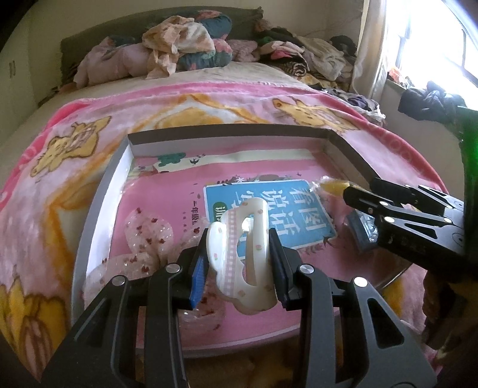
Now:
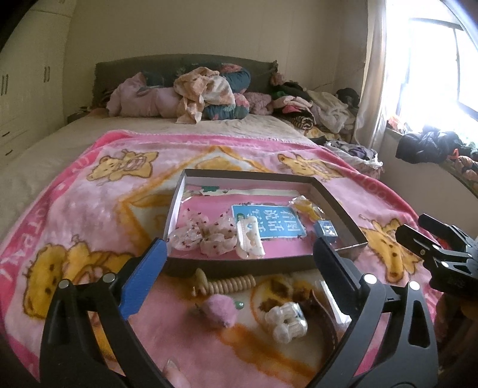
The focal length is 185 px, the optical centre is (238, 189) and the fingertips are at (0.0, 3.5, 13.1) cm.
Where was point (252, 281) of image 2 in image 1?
[248, 367]
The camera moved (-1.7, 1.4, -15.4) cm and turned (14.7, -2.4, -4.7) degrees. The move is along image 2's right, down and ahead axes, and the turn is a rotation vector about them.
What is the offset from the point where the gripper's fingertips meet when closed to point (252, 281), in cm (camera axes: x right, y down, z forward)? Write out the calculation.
Match in image 1: (248, 367)
Lens distortion: too large to triangulate
Depth: about 19.7 cm
Right of the camera: about 1.7 cm
Down from the camera: about 10.8 cm
Offset = (right, down, depth) - fingertips = (1.7, 10.8, 19.7) - (0.0, 3.5, 13.1) = (1.7, 7.3, 6.6) cm
Between the fingers? no
